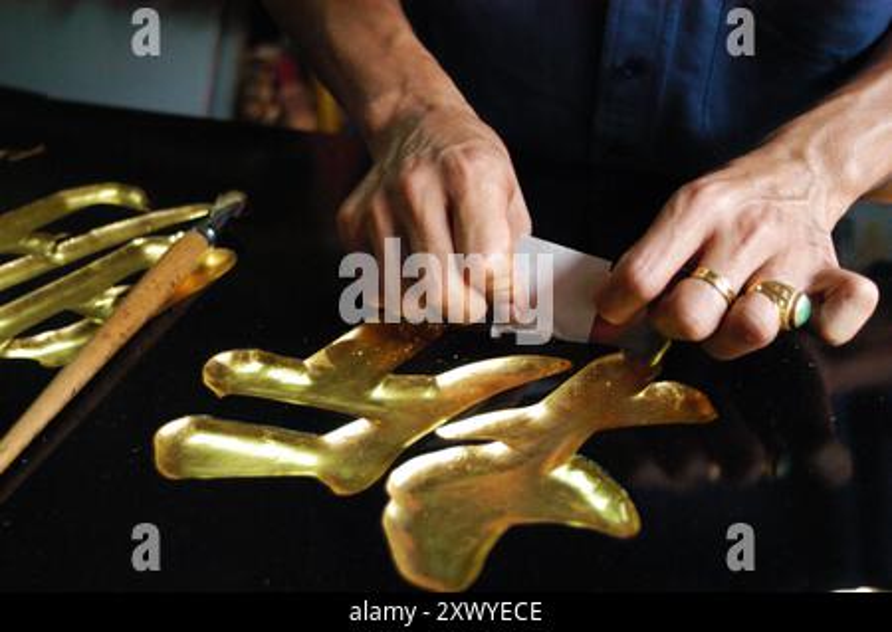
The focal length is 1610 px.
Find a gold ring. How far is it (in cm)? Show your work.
Pixel: (785, 302)
Endpoints: (756, 282), (807, 321)
Span in pixels = sqrt((807 - 756)^2 + (321 - 282)^2) = 64 px
Physical span ≈ 2.3 cm
Distance = focal length * physical span / span in pixels = 1610 * 2.3 / 64 = 57.9 cm
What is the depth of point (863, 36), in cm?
67.5
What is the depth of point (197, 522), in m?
0.52
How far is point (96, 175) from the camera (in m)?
0.73
